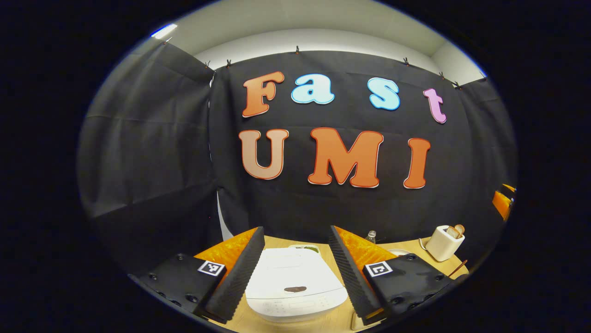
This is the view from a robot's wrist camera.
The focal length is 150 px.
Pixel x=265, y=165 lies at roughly 81.9 cm from the camera.
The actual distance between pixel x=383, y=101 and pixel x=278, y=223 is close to 95.9 cm.
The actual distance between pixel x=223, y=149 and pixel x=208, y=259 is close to 94.8 cm.
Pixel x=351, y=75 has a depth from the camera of 58.0 cm.
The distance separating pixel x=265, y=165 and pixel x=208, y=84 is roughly 86.4 cm.
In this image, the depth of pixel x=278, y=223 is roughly 83.7 cm.
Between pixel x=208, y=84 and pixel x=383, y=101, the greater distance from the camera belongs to pixel x=208, y=84.
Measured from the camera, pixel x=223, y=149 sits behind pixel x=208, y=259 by 81.5 cm.
